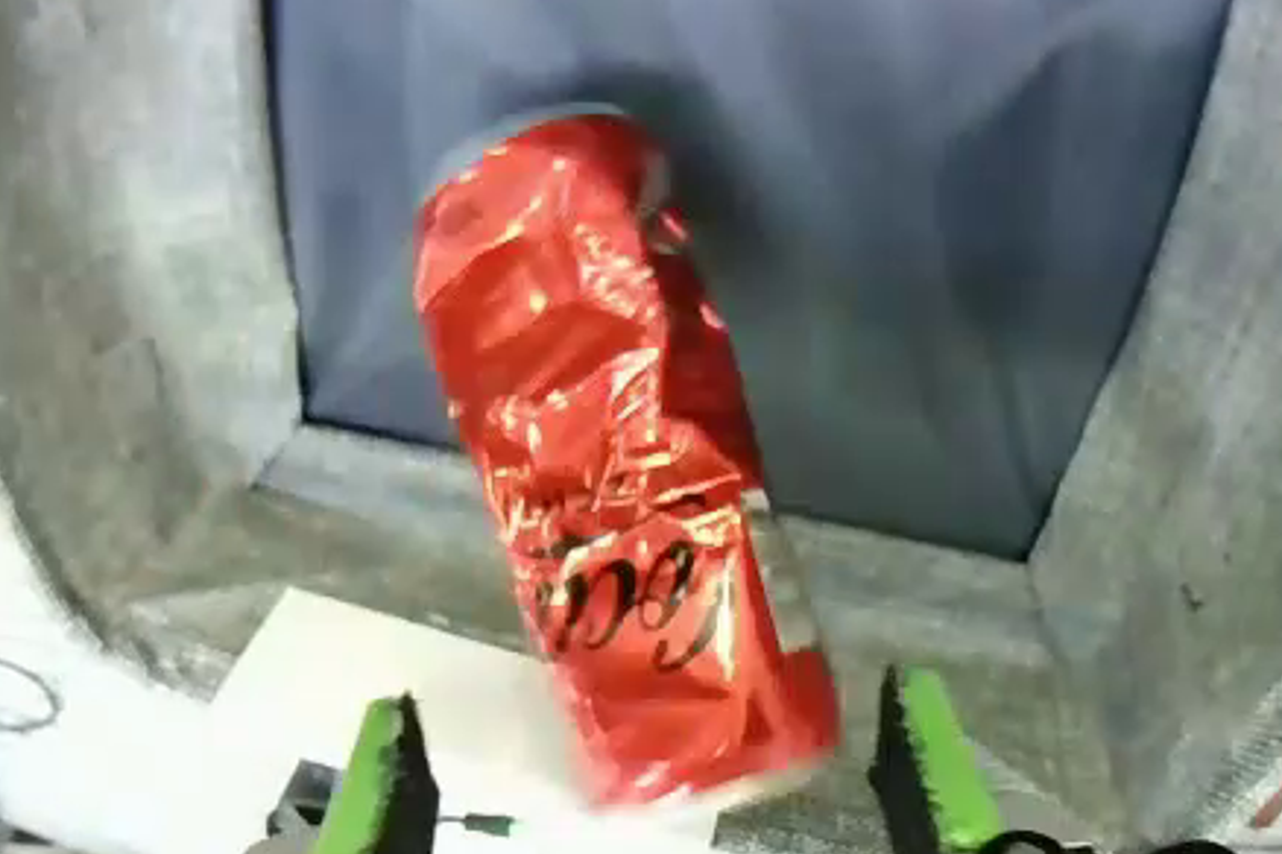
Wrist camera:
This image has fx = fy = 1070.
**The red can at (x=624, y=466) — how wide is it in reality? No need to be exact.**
5 cm

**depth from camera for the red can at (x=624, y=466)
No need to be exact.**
20 cm

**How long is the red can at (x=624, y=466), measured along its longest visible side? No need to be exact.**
13 cm

